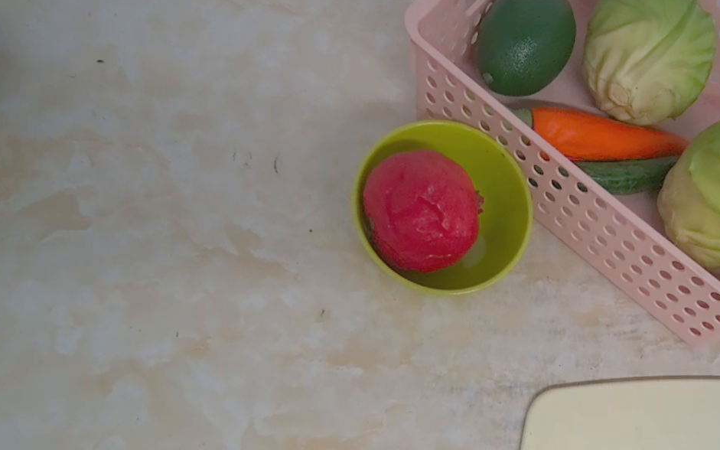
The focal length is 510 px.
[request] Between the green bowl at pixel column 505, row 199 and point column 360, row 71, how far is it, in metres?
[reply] 0.154 metres
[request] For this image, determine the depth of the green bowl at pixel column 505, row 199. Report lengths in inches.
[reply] 13.0 inches
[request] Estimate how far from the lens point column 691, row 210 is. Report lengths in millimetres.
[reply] 297 millimetres
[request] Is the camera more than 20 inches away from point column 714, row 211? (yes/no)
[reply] No
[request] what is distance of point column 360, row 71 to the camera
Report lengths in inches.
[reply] 16.4 inches
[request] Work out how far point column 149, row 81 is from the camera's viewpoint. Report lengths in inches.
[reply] 16.3 inches
